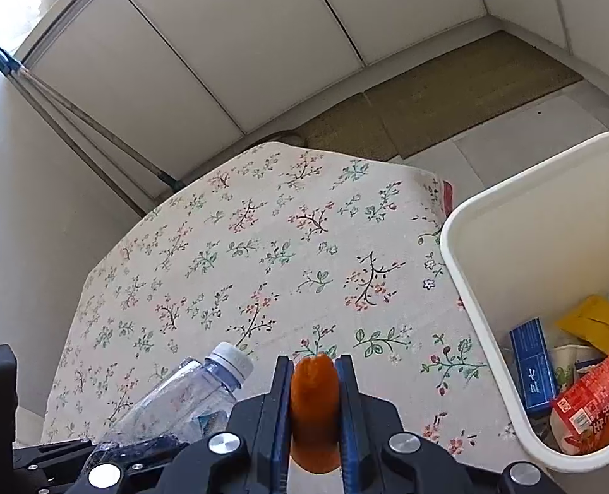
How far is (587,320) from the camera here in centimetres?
33.3

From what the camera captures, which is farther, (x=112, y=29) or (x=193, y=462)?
(x=112, y=29)

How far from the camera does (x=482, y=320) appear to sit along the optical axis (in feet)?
0.730

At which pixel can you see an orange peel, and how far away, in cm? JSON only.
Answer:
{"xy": [314, 394], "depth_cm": 9.3}

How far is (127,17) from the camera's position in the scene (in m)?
0.780

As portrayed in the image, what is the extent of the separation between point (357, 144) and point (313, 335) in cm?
67.5

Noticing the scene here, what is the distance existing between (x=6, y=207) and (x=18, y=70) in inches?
12.53

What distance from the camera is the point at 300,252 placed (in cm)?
36.3

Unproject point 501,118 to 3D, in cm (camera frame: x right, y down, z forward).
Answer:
(39.2, -26.4, 68.6)

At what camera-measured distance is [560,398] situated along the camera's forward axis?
273mm

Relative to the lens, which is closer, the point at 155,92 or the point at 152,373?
the point at 152,373

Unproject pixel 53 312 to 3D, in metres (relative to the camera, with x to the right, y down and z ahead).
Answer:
(-0.537, 0.130, 0.700)

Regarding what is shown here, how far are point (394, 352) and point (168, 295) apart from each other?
29.5 centimetres

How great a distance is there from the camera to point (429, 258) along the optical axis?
0.279 metres

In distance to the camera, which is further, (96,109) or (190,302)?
(96,109)

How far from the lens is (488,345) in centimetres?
21.1

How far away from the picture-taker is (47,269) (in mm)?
729

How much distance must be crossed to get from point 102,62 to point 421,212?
0.944m
